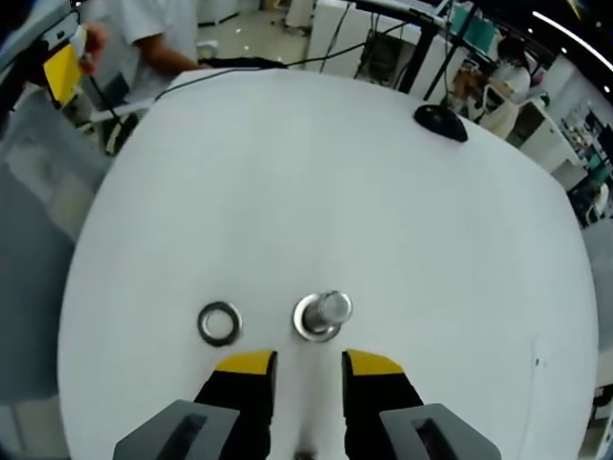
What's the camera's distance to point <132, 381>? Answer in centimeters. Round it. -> 12 centimeters.
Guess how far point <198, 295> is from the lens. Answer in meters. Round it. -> 0.17 meters.
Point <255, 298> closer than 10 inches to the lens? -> Yes.
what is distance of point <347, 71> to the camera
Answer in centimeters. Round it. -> 161 centimeters.
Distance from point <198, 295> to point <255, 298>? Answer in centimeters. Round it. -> 5 centimeters.
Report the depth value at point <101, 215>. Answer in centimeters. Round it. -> 18 centimeters.
